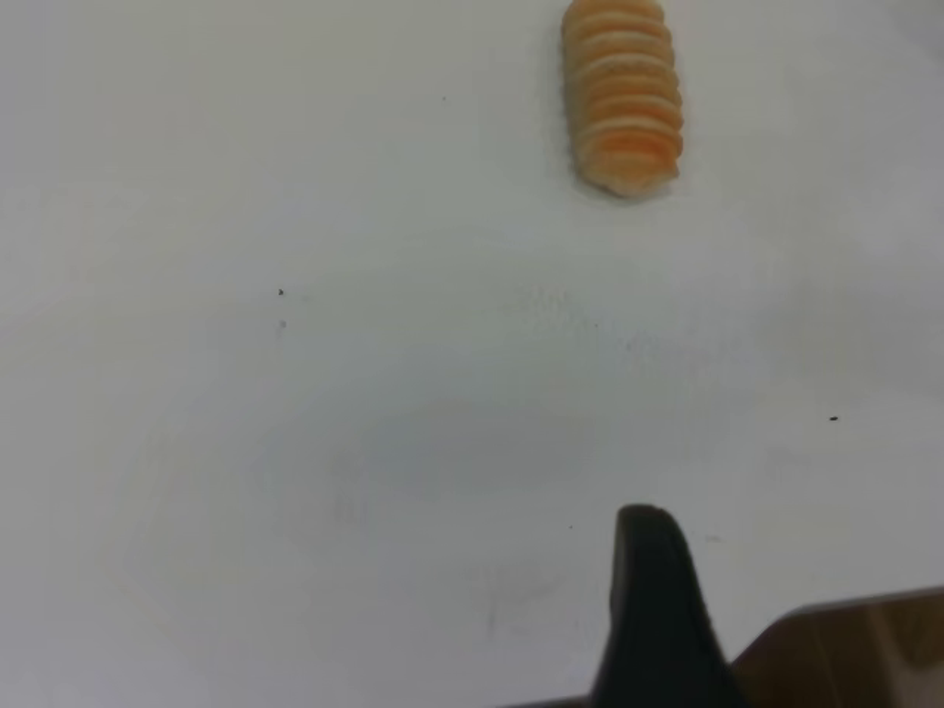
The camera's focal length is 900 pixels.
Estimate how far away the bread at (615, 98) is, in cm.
53.5
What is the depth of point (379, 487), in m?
0.449
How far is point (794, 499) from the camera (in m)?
0.442
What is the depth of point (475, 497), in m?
0.446
